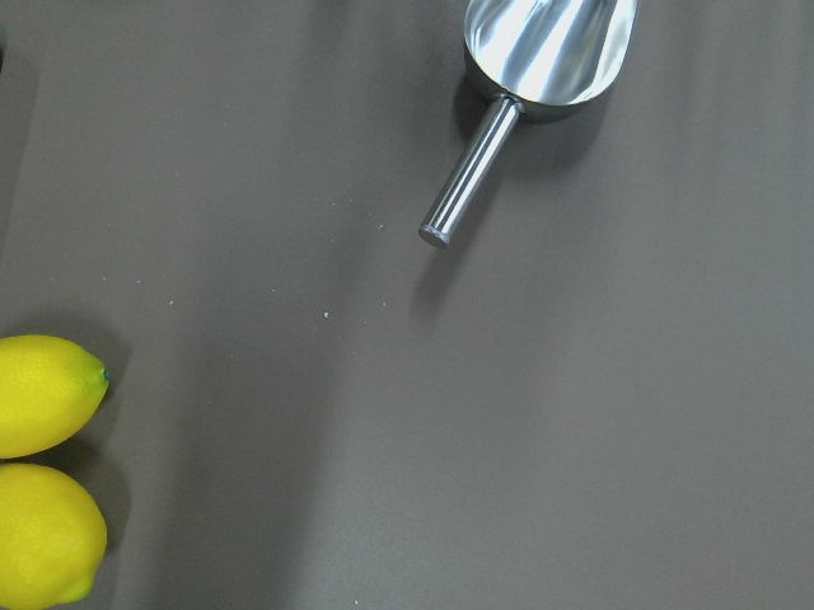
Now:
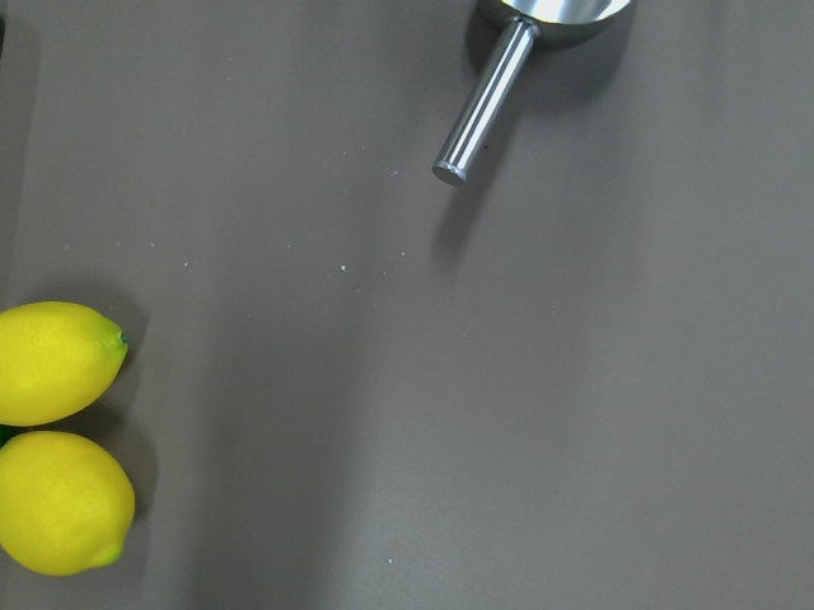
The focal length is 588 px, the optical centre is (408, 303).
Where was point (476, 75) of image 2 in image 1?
[463, 143]
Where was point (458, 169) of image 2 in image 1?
[442, 234]
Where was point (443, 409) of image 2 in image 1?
[415, 456]
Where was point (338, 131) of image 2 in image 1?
[329, 183]
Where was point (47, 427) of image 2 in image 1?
[25, 460]
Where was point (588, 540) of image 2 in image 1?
[546, 588]
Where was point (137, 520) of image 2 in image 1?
[108, 555]
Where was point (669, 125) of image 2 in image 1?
[639, 198]
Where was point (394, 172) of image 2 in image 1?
[380, 225]
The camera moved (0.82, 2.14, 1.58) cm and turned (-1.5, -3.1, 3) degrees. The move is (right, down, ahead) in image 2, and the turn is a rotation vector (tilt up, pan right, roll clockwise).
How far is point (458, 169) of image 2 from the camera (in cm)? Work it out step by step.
Same point in image 1: (442, 234)
Lens distortion: small
Corrected for the turn = (442, 234) rotated by (1.5, 3.1, -3) degrees = (470, 215)
Disparity in y = 215 − 169 = 46 px
Pixels from centre = 215 − 303 = -88 px
Depth = (focal length × move down − pixels from centre × move ahead) / disparity = (588 × 2.14 − (-88) × 1.58) / 46 = (1258.32 − (-139.04)) / 46 = 1397.36 / 46 = 30.4 cm
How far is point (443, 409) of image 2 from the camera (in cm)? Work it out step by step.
Same point in image 1: (415, 456)
Lens distortion: small
Corrected for the turn = (415, 456) rotated by (1.5, 3.1, -3) degrees = (454, 439)
Disparity in y = 439 − 409 = 30 px
Pixels from centre = 439 − 303 = 136 px
Depth = (focal length × move down − pixels from centre × move ahead) / disparity = (588 × 2.14 − 136 × 1.58) / 30 = (1258.32 − 214.88) / 30 = 1043.44 / 30 = 34.8 cm
